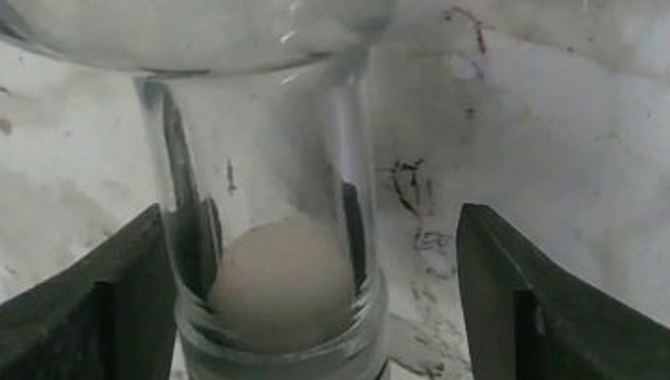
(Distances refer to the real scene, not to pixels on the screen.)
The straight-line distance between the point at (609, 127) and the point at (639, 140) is 0.006 m.
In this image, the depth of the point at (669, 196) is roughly 0.151 m.
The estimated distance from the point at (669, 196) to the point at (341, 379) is 0.071 m.
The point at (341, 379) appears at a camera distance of 0.134 m.
